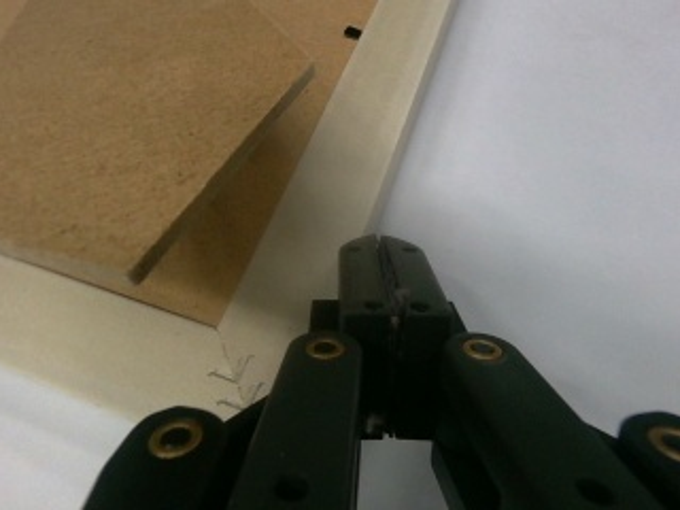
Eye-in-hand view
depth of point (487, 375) 6.7 cm
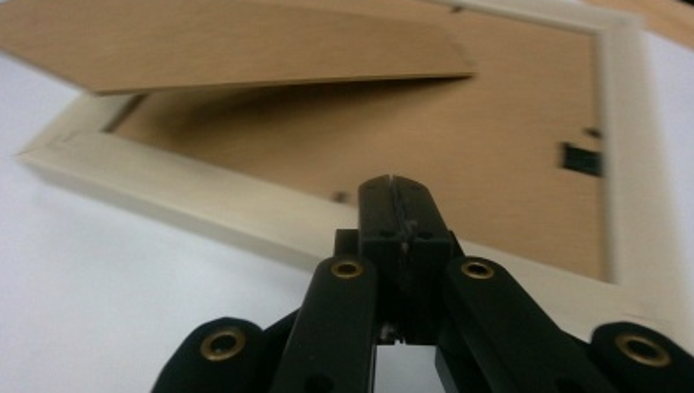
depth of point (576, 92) 20.8 cm
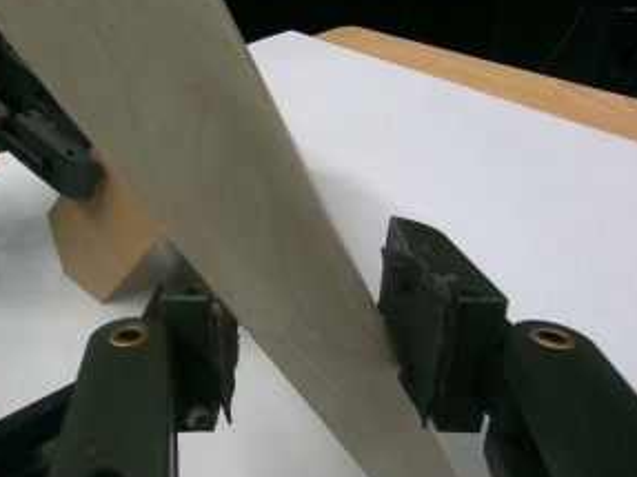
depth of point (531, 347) 6.9 cm
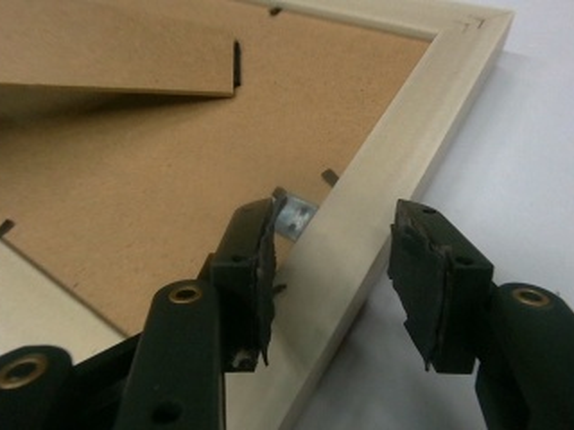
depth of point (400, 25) 16.7 cm
